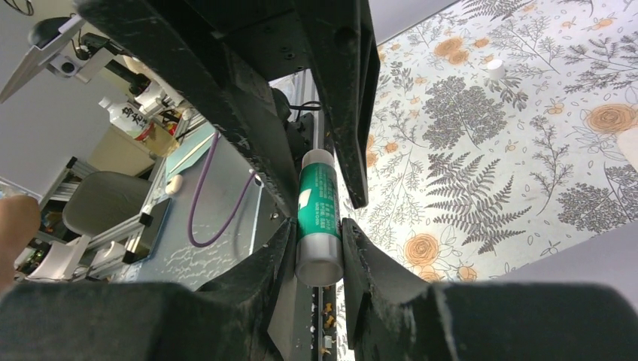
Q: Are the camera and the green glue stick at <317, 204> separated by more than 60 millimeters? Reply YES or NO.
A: YES.
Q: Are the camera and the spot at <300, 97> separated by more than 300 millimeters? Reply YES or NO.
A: YES.
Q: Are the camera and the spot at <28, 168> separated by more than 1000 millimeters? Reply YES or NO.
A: YES.
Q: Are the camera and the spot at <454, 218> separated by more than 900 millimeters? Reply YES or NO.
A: NO.
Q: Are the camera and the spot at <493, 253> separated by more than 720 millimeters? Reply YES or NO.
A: NO.
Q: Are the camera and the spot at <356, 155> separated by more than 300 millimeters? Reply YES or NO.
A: NO.
